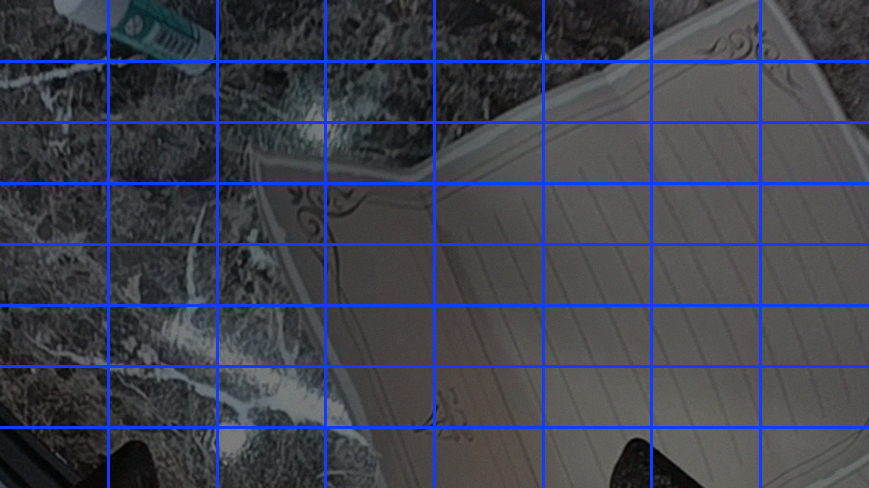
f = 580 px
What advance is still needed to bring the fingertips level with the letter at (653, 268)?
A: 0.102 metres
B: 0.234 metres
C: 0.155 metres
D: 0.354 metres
A
